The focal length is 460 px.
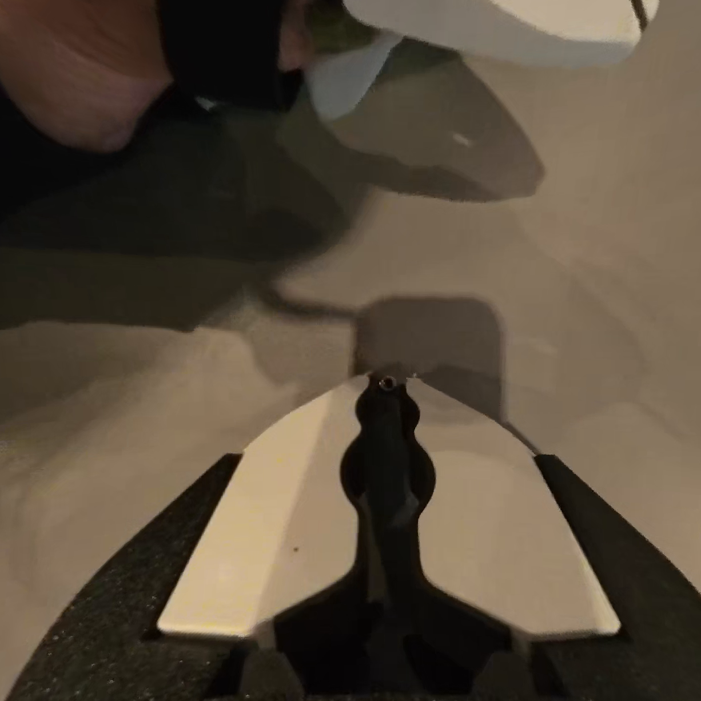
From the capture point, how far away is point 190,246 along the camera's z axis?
0.172 meters

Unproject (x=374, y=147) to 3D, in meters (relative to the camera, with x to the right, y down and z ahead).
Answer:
(0.010, -0.073, 0.185)

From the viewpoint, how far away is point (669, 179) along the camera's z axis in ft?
0.563

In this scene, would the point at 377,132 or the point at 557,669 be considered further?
the point at 377,132

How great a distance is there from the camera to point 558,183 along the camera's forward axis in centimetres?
17.4

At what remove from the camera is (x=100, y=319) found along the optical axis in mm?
163

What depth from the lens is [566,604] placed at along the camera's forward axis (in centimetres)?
5.9

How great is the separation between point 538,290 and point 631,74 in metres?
0.105

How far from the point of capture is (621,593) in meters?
0.059

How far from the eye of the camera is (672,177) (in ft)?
0.564

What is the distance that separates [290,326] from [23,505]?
96 mm

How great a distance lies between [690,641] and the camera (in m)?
0.052

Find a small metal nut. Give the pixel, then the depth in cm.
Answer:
(386, 382), 14.7 cm

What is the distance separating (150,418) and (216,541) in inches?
3.35

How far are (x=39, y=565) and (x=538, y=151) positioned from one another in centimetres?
21.5

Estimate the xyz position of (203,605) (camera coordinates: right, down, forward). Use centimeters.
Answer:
(-2.1, 3.7, 6.3)
